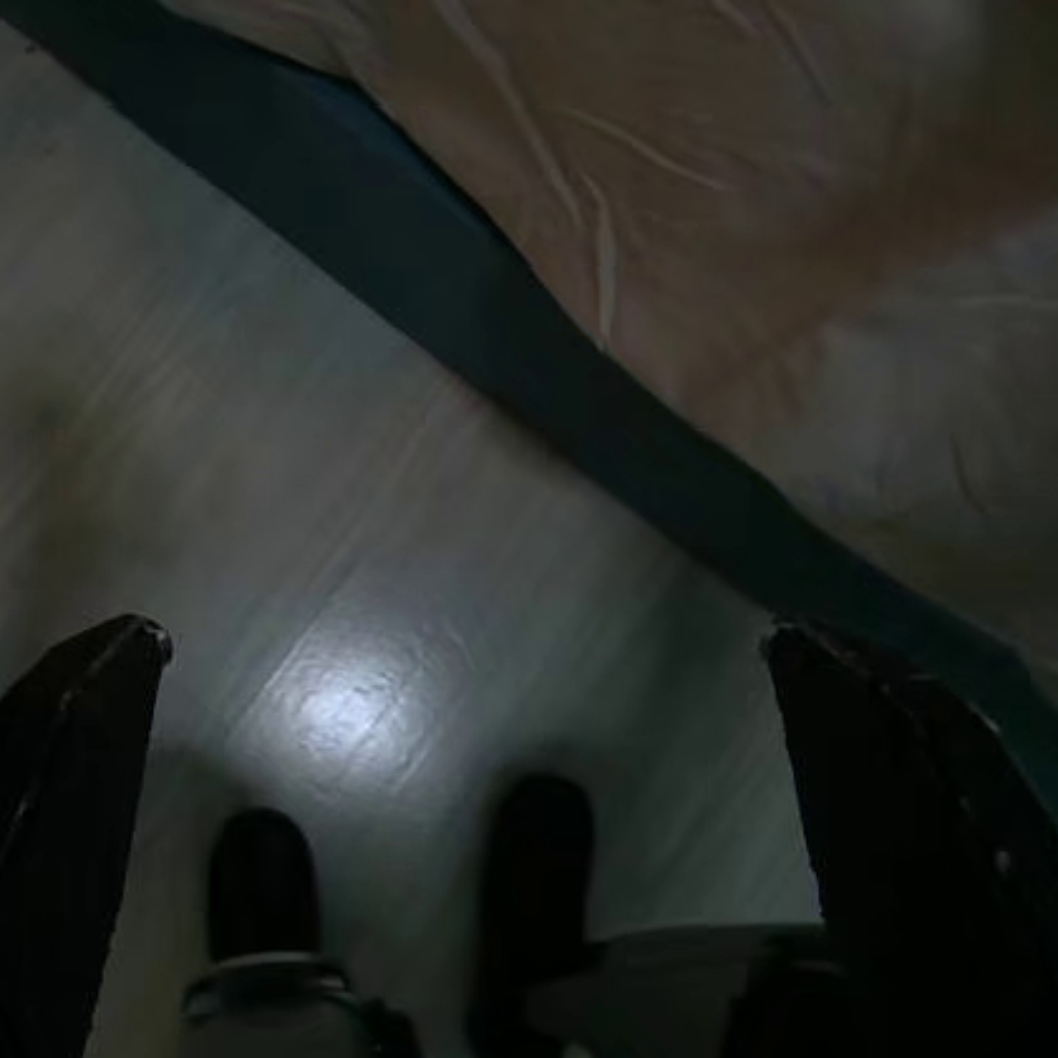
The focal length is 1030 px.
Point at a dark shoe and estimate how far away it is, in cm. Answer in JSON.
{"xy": [540, 852], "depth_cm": 62.7}
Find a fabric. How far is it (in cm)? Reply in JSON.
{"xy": [857, 195], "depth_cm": 29.6}
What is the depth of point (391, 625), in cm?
66.2
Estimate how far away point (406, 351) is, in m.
0.696
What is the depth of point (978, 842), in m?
0.074
